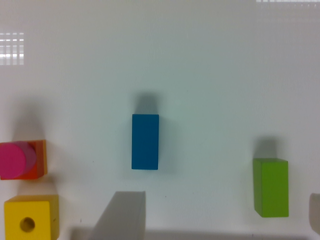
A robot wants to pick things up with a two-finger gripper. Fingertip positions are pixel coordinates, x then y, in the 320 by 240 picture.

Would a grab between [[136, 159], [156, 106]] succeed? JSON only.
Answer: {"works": false, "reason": "finger_hits_object"}

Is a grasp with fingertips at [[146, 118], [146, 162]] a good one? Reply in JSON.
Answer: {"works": false, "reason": "too_narrow"}

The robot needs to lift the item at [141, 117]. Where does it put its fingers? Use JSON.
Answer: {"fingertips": [[124, 140], [168, 140]]}

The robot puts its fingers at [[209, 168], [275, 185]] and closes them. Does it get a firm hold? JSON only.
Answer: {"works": false, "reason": "finger_hits_object"}

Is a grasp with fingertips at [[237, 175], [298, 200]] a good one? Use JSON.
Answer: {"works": true}

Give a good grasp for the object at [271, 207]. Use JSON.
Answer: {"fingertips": [[244, 184], [291, 184]]}

